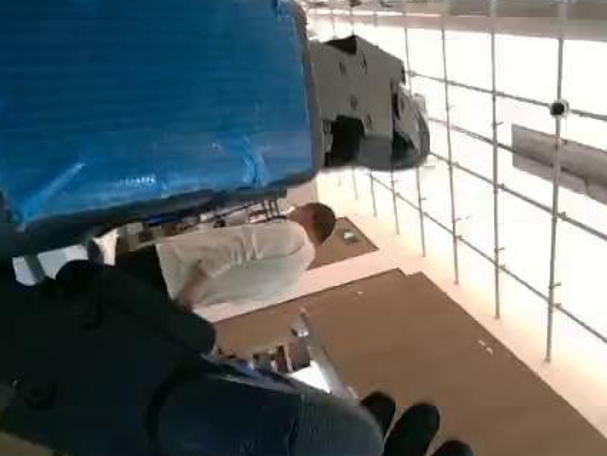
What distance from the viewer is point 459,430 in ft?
7.42

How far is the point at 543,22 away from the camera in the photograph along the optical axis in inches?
99.28

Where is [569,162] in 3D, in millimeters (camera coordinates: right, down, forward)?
(1267, -312, 2656)

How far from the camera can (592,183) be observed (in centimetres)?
255.3

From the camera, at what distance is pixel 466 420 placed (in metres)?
2.31

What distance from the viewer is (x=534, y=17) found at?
2574mm

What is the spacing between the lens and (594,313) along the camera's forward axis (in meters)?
2.79

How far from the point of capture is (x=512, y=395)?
238.7 cm

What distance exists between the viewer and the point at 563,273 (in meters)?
2.96

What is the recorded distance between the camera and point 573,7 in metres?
2.38
